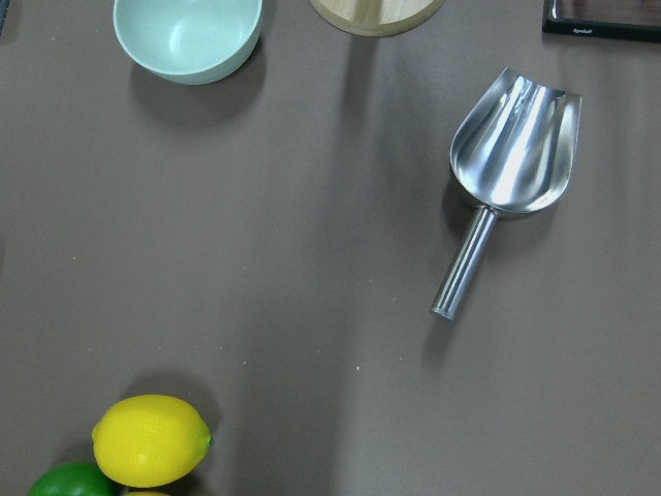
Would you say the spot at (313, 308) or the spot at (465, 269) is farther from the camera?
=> spot at (313, 308)
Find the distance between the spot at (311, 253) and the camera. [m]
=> 0.428
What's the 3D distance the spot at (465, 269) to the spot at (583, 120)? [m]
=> 0.194
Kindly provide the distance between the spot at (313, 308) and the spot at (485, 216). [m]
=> 0.164
